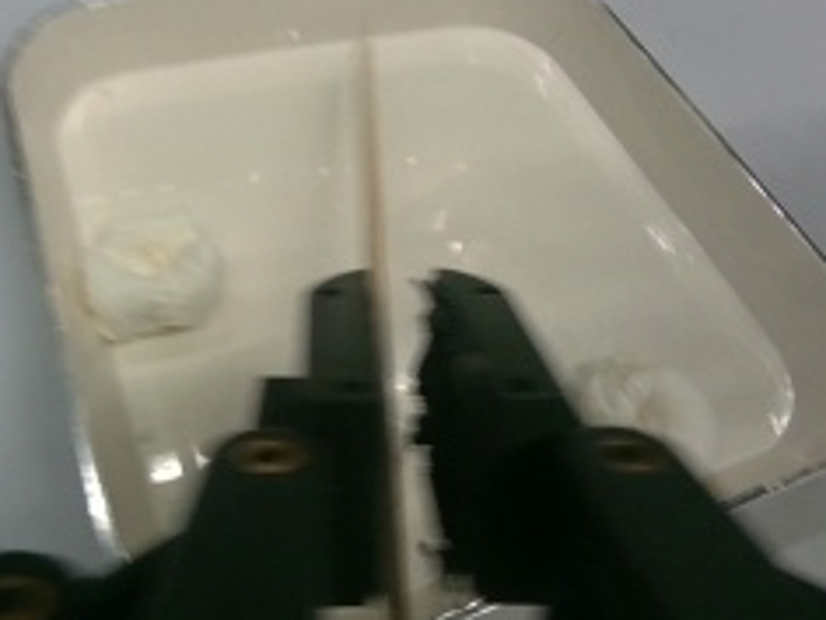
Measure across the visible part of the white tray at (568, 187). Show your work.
True size ≈ 15.3 cm
Opposite edges: (47, 275), (783, 216)
Apparent size = √((783 - 47)² + (275 - 216)²) = 738 px
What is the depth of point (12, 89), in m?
0.156
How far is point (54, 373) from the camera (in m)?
0.142
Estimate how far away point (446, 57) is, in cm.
20.5
